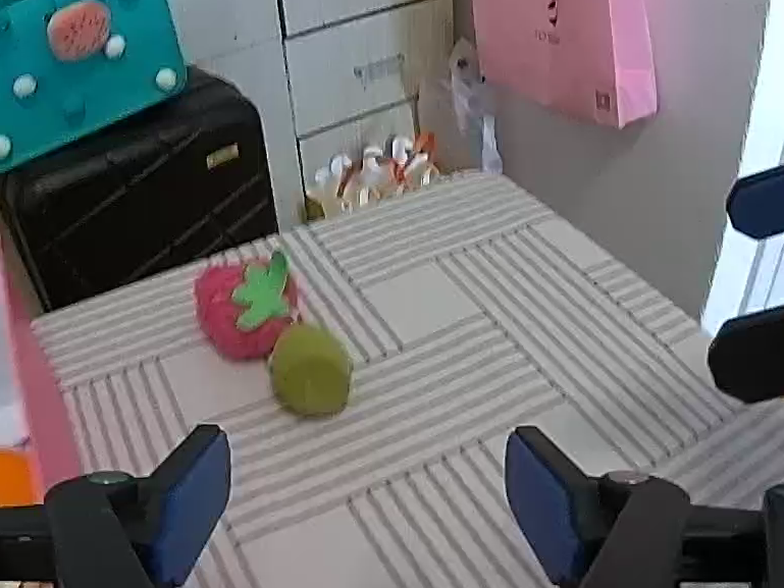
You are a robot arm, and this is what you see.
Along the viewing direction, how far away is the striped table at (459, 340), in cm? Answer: 42.3 cm.
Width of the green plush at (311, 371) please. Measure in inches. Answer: 1.6 in.
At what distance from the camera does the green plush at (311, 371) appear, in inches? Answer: 14.5 in.
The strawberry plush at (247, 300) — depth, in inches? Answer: 16.0 in.
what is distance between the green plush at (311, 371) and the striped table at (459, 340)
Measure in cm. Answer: 9.6 cm.
